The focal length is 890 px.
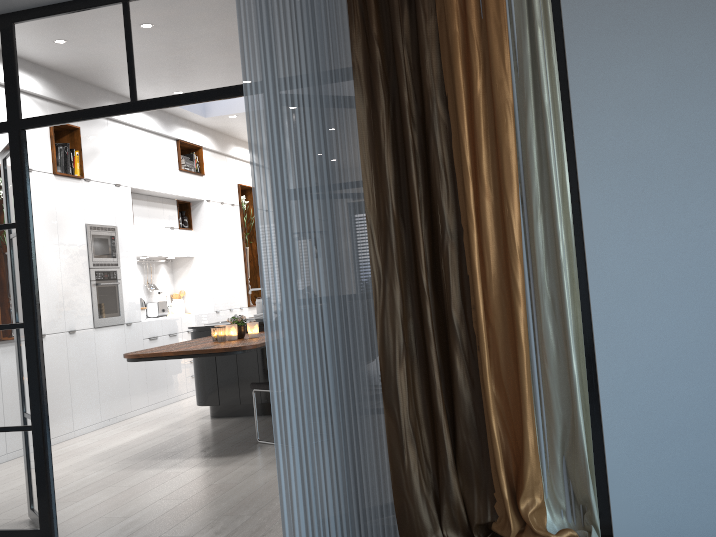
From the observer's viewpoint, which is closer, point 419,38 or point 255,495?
point 419,38

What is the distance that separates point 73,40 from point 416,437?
8.52ft

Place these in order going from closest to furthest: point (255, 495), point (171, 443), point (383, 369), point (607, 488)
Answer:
point (383, 369) → point (607, 488) → point (255, 495) → point (171, 443)

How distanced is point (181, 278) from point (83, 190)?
3115 mm

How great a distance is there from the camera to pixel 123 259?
29.7 ft

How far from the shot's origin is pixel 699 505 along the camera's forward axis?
3.52m

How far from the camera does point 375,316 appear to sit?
11.8 feet

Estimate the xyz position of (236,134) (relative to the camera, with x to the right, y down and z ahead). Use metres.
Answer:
(-1.68, -1.85, 12.17)

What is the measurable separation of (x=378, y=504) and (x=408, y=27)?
6.56 feet

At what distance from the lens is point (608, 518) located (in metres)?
3.80

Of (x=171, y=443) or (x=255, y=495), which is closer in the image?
(x=255, y=495)

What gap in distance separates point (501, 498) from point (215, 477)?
2619 millimetres

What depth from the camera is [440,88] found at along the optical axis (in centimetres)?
366

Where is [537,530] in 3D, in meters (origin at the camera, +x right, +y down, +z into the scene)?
(0.69, 1.01, 3.45)

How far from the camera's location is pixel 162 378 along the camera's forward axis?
9.68 metres

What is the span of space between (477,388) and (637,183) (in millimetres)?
1034

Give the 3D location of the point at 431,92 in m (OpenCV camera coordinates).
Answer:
(0.30, -0.72, 3.64)

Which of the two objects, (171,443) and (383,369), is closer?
(383,369)

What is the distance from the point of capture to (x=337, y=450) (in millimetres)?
3795

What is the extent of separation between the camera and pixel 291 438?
152 inches

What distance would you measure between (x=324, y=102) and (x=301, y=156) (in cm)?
25

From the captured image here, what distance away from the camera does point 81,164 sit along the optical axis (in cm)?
837

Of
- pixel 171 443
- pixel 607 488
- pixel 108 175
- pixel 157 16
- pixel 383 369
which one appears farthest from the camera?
pixel 108 175
